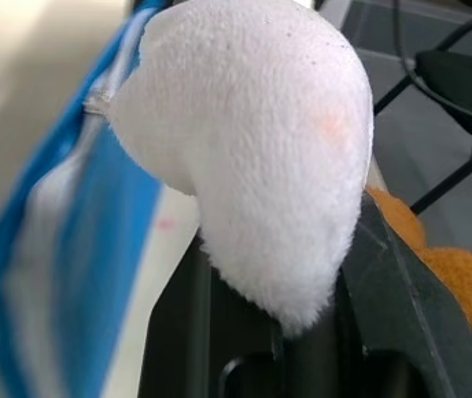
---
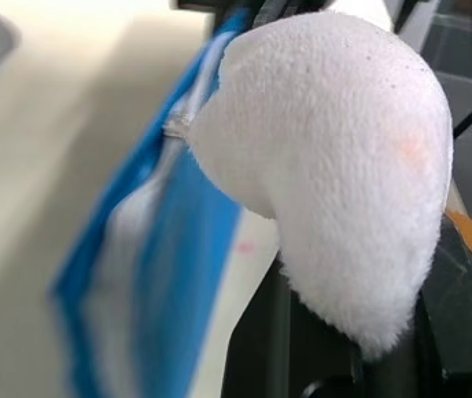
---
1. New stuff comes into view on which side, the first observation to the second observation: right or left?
left
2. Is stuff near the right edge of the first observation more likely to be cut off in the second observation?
yes
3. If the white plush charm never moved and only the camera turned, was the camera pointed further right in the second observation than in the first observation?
no
